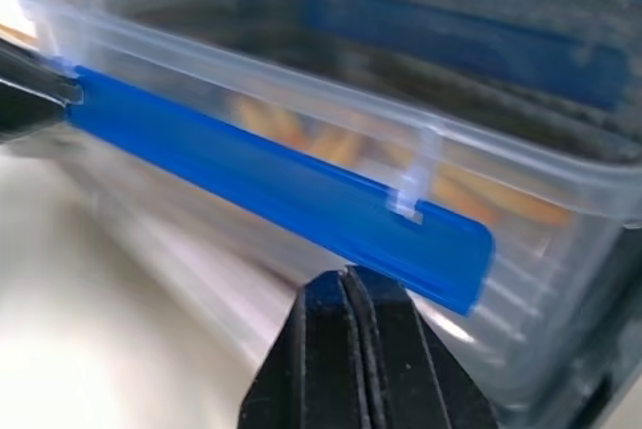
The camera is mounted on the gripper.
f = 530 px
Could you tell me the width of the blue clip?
1.7 cm

